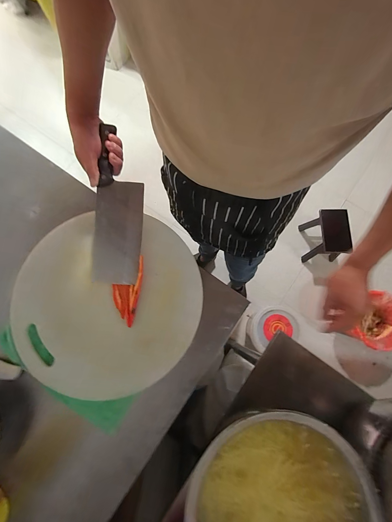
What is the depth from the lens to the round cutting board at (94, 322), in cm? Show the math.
Opposite edges: (9, 306), (202, 306)
Actual size across the line of sight ≈ 38.3 cm
Apparent size = 202 - 9 = 193 px
Focal length ≈ 230 px
Distance from the camera = focal length · actual size / apparent size = 230 · 38.3 / 193 = 45.6 cm
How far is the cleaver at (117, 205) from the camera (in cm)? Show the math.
Opposite edges: (114, 126), (105, 283)
Actual size across the line of sight ≈ 31.4 cm
Apparent size = √((114 - 105)² + (283 - 126)²) = 157 px
Distance from the camera = focal length · actual size / apparent size = 230 · 31.4 / 157 = 46.0 cm
